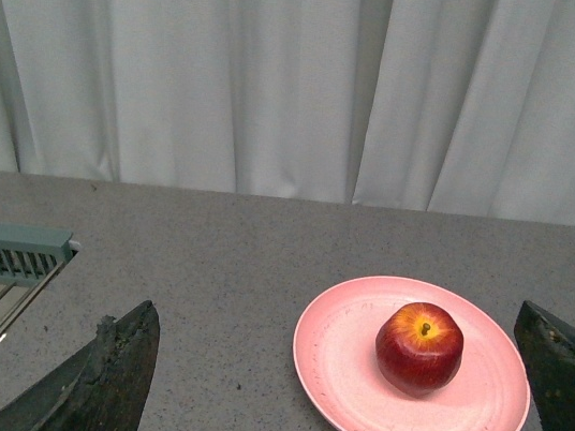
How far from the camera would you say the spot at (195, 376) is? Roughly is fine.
Its depth is about 416 mm.
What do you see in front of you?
A red apple sits on a pink plate on a dark grey speckled table, with part of a grey-green slatted rack at the left and a pale curtain behind.
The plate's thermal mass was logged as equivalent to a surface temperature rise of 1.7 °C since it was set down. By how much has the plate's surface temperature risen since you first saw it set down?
The plate's surface temperature has risen by 1.7 °C.
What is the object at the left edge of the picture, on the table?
It is part of a grey-green rack with slats.
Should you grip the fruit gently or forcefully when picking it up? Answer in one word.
Gently
